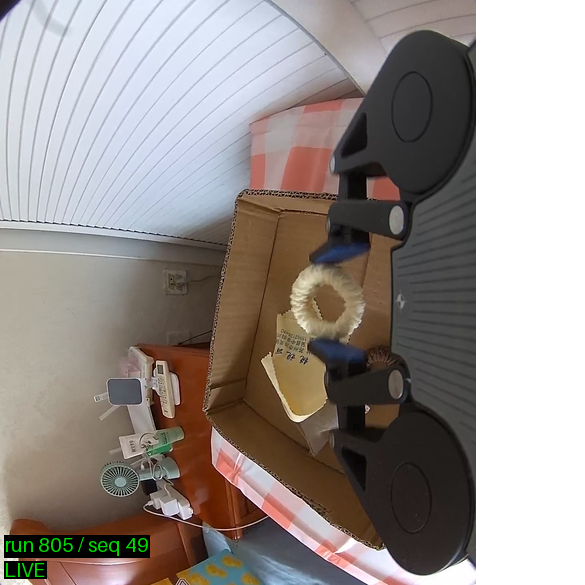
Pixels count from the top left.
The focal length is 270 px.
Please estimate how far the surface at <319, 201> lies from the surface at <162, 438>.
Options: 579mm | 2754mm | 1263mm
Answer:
579mm
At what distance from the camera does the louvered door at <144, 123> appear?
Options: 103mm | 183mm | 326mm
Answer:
326mm
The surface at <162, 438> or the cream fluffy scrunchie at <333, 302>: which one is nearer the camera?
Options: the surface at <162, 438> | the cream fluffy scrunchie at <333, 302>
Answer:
the cream fluffy scrunchie at <333, 302>
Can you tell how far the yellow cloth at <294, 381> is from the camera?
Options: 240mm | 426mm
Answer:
240mm
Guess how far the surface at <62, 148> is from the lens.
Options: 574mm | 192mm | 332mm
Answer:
332mm
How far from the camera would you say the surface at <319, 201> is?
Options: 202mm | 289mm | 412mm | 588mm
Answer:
202mm
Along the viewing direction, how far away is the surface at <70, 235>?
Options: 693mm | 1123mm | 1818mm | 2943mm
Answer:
693mm
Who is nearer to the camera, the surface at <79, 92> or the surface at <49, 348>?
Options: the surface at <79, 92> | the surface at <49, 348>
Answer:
the surface at <79, 92>
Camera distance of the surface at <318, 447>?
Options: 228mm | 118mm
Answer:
228mm
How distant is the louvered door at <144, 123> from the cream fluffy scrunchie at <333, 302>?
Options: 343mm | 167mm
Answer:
343mm
